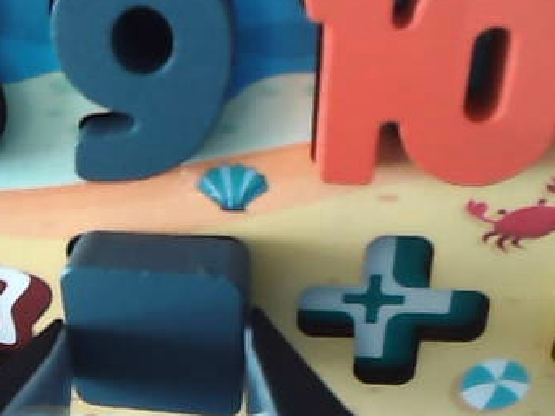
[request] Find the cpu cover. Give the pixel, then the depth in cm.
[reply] Cpu cover not visible.
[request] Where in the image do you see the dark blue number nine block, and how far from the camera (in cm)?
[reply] <141, 46>, 11.4 cm
